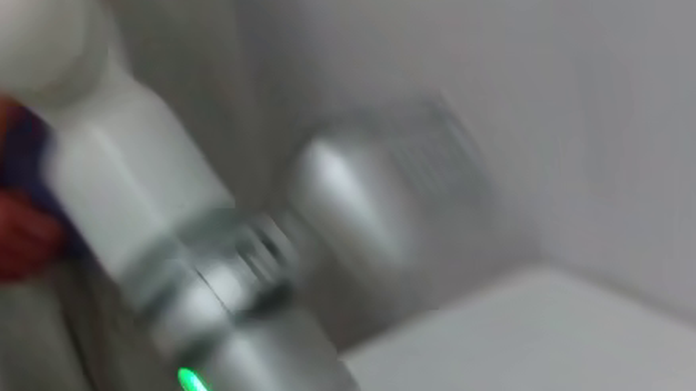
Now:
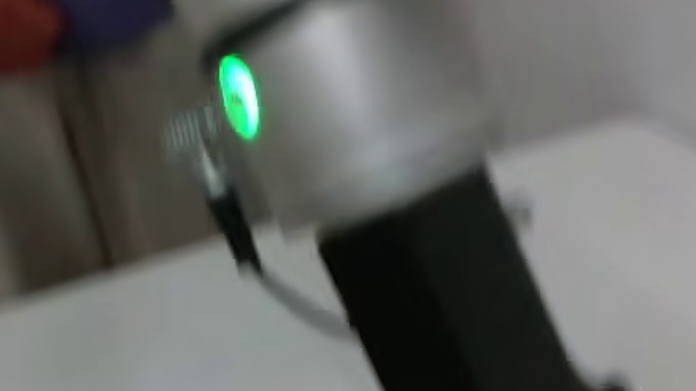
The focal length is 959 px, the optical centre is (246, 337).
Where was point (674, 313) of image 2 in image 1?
out of view
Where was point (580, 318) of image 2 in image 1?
out of view
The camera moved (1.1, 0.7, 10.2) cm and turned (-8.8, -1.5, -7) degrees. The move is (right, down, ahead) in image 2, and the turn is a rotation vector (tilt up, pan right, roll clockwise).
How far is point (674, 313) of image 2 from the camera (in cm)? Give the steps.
Match in image 1: out of view, so can't triangulate
Estimated depth ≈ 51.9 cm
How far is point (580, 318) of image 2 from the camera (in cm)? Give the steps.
Match in image 1: out of view, so can't triangulate
Estimated depth ≈ 53.6 cm
